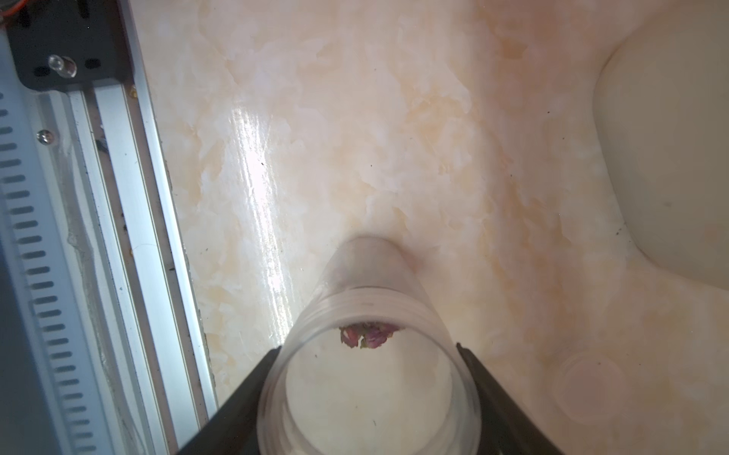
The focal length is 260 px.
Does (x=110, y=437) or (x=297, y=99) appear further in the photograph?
(x=110, y=437)

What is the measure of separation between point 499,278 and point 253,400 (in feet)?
0.638

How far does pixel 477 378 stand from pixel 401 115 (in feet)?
0.545

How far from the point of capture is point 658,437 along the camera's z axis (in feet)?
0.739

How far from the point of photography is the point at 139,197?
0.195m

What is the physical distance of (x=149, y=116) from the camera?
0.622 feet

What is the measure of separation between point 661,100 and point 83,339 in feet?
1.434

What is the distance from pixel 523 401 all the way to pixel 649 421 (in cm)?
11.6

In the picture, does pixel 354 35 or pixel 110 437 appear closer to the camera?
pixel 354 35

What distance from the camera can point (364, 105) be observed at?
0.632 feet

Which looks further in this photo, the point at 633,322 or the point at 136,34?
the point at 633,322

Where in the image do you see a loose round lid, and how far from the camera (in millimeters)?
(587, 389), 219 millimeters

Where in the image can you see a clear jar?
[366, 283]

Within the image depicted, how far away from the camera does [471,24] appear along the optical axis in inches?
7.46

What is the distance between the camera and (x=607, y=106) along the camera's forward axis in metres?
0.191

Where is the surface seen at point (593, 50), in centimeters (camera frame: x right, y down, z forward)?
(17.3, -12.0, 19.4)

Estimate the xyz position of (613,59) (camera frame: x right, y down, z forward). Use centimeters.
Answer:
(18.7, -11.3, 19.2)

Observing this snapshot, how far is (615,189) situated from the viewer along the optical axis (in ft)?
0.665

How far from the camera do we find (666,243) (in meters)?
0.182
